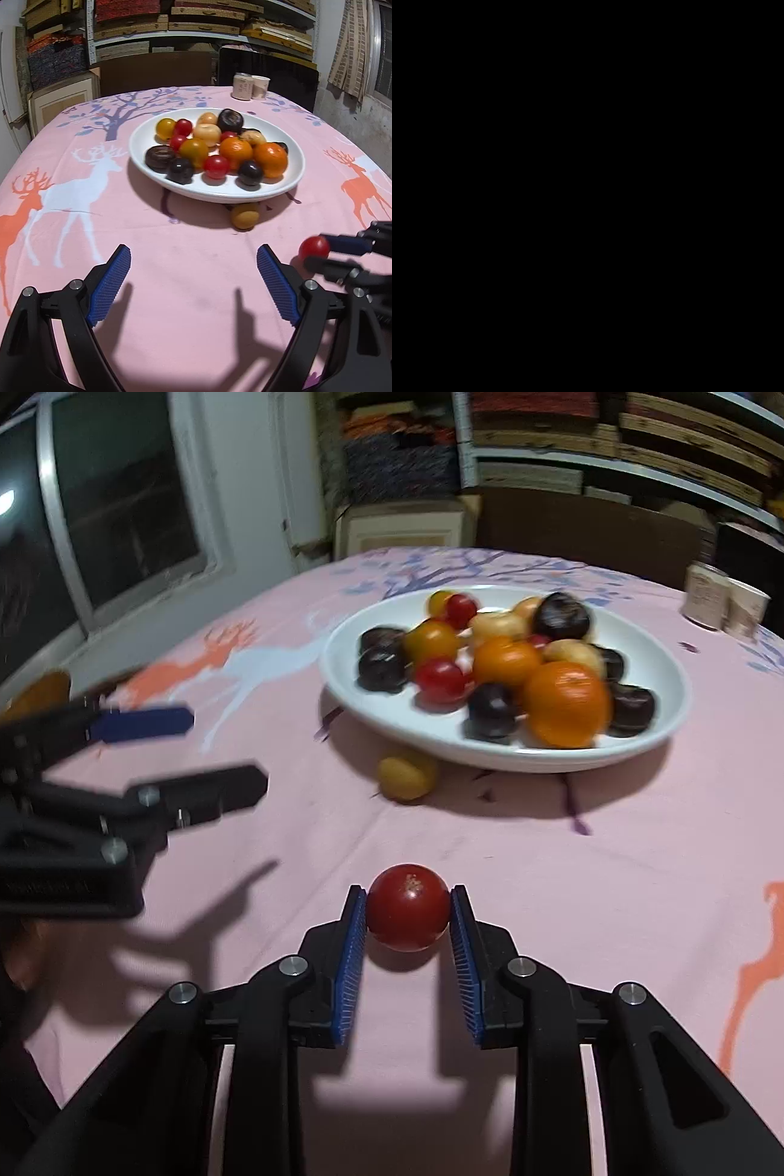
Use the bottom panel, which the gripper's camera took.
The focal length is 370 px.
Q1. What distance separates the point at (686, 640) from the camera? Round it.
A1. Approx. 31 cm.

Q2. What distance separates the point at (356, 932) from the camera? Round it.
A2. Approx. 10 cm.

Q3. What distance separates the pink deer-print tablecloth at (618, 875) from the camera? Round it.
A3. Approx. 14 cm.

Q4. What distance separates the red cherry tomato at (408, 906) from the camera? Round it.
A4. Approx. 11 cm.

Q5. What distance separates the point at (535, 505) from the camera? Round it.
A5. Approx. 98 cm.

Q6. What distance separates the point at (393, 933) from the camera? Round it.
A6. Approx. 11 cm.

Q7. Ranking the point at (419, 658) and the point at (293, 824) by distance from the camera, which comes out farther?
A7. The point at (419, 658).

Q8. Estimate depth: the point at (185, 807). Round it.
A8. Approx. 10 cm.

